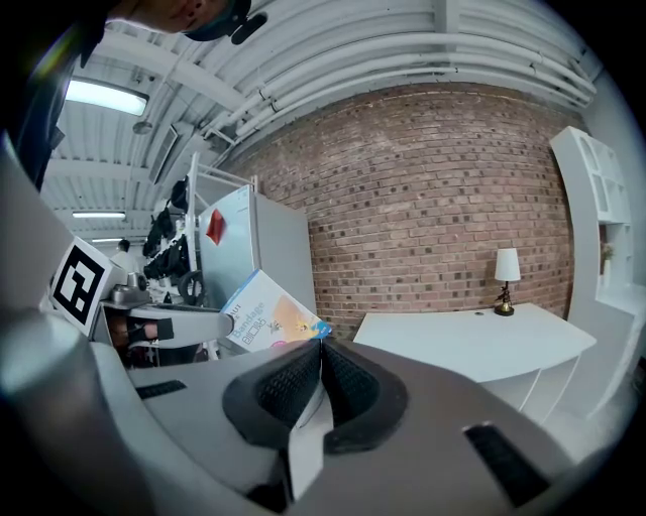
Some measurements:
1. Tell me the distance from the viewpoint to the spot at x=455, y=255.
about 753 mm
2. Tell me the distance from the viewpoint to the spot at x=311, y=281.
about 1066 mm
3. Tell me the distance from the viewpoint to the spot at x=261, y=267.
about 636 mm
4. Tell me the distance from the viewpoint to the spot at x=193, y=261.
about 761 mm
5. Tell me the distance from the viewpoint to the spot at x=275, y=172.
about 1244 mm
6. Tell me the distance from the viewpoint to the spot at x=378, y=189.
about 912 mm
